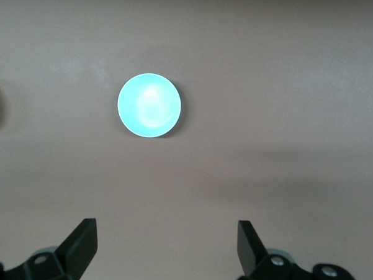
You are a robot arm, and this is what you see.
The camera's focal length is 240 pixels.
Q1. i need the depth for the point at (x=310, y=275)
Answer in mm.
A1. 102 mm

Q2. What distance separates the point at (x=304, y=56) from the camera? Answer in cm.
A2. 46.6 cm

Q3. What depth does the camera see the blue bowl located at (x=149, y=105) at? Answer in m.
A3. 0.487 m

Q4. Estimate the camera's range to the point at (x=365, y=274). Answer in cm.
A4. 51.7 cm

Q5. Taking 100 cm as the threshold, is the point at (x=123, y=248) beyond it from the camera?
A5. nope

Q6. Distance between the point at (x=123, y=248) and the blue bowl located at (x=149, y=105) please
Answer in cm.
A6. 32.2 cm

